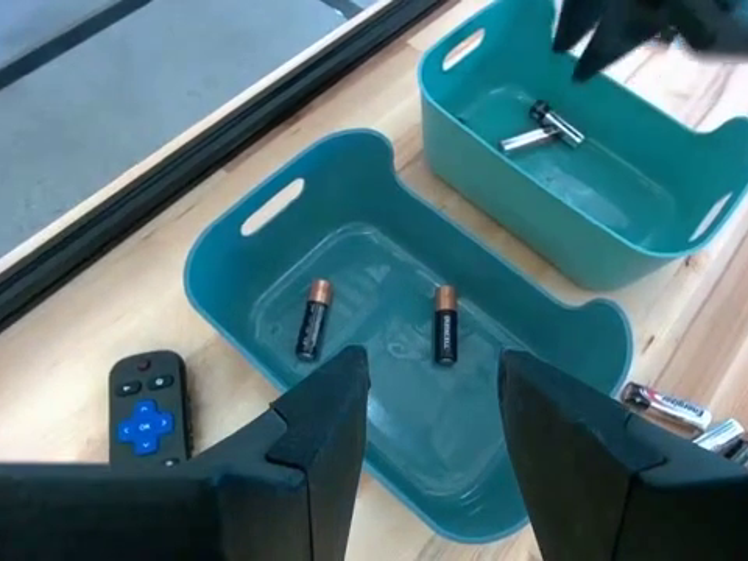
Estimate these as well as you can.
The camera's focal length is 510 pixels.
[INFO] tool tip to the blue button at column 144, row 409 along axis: 134 millimeters
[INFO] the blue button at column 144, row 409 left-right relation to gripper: Left
